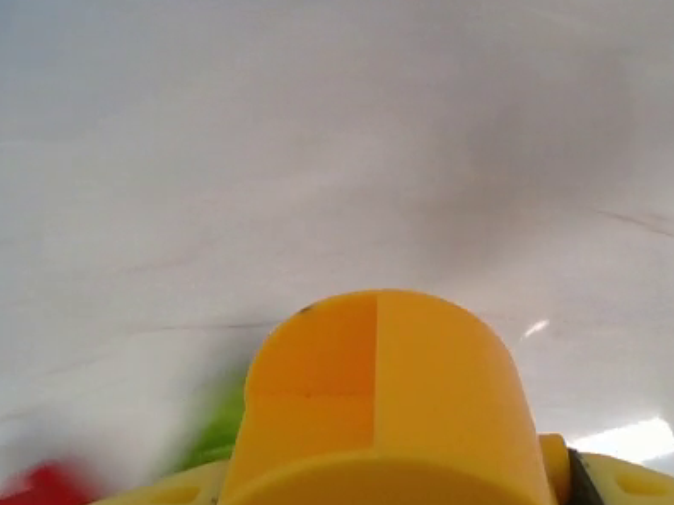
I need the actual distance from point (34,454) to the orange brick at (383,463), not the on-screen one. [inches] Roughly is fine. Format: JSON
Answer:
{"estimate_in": 8}
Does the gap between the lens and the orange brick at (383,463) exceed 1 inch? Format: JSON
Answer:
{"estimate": true}
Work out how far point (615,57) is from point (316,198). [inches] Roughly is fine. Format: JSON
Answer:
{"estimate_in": 3}
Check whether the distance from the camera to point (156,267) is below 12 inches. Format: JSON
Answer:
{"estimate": true}
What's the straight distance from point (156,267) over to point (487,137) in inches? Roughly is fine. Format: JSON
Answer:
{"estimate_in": 4}
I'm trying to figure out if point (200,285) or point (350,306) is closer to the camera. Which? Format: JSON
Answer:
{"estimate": "point (350,306)"}
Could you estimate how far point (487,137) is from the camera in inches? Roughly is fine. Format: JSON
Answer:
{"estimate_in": 6}
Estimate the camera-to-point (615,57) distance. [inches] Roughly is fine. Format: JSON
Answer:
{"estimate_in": 6}
